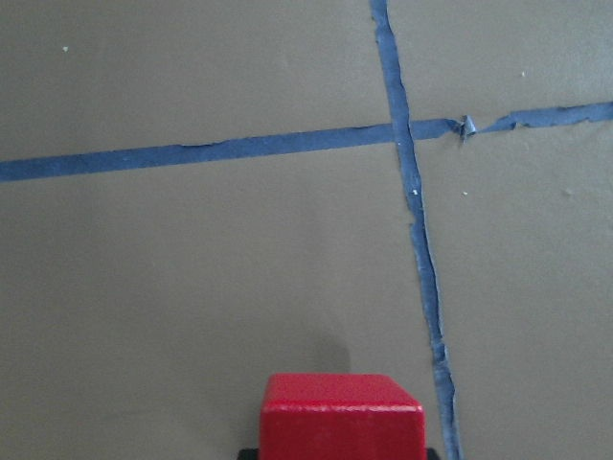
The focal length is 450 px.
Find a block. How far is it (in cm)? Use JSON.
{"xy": [316, 416], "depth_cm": 13.7}
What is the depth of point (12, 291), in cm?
19.7
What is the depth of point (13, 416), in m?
0.188
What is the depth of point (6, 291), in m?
0.197
